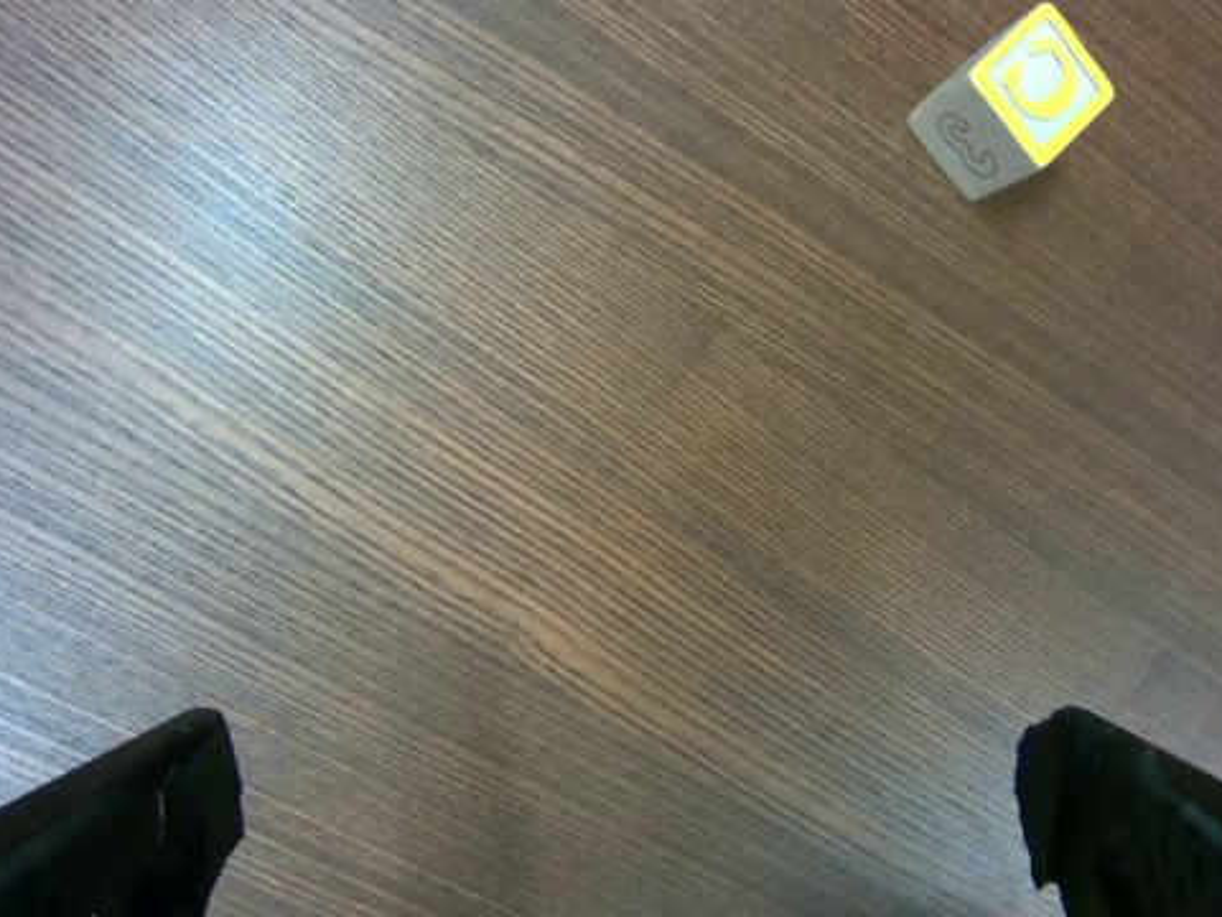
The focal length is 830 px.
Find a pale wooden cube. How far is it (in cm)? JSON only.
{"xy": [1029, 90], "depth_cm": 19.8}
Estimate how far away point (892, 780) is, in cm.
22.9
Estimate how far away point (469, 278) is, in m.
0.21
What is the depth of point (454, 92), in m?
0.20
